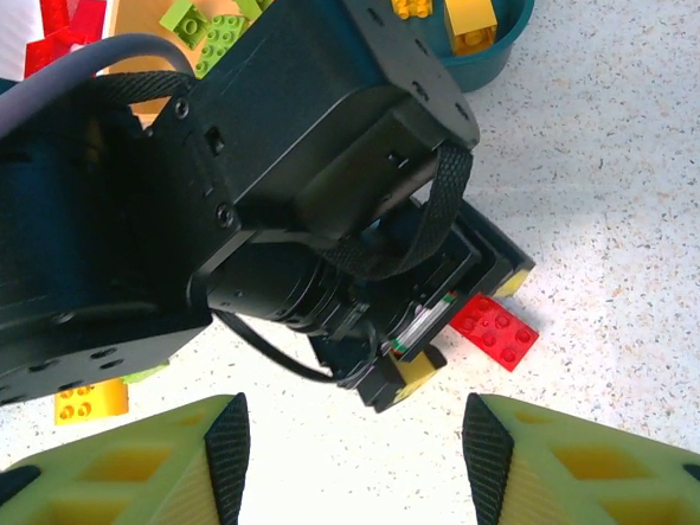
distance from fingertips to the yellow brick seen at (103, 399)	14 inches
the yellow-orange lego seen at (469, 10) position wrt fingertips	right: 3 inches, up: 3 inches and forward: 13 inches
forward reach from the jaw tips to the red lego seen at (482, 322)	7 inches
end effector lateral offset to the red lego seen at (482, 322)	right: 3 inches
